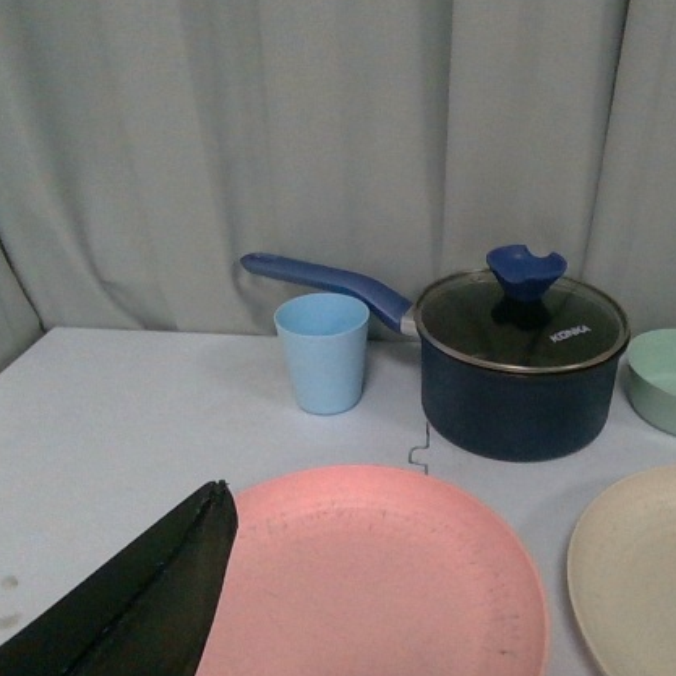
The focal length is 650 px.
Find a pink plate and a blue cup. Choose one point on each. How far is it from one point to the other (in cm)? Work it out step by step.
Pink plate: at (381, 605), depth: about 38.5 cm
Blue cup: at (331, 338), depth: about 50.0 cm
Gap across the image: about 16.9 cm
Depth gap = 50.0 - 38.5 = 11.5 cm
Distance = sqrt(gap across the image^2 + depth gap^2) = sqrt(16.9^2 + 11.5^2) = 20.4 cm
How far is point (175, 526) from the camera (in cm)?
8.6
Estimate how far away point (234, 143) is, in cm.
54.1
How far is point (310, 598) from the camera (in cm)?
38.9
